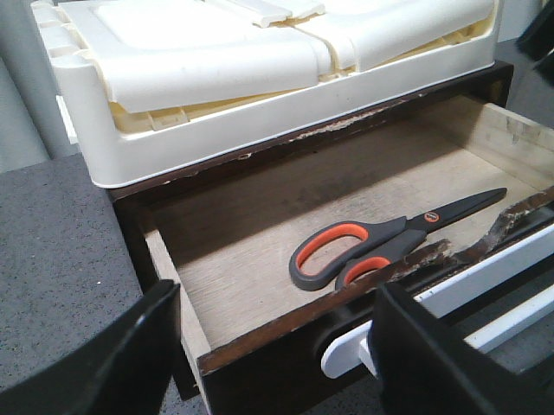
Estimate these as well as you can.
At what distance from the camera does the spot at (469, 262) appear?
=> 23.0 cm.
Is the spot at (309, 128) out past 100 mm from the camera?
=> Yes.
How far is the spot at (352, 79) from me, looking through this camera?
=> 29.5 cm.
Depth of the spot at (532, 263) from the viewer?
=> 25.3 cm.
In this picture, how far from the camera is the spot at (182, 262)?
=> 31.4 cm.
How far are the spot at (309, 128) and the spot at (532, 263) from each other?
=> 15.9 cm.
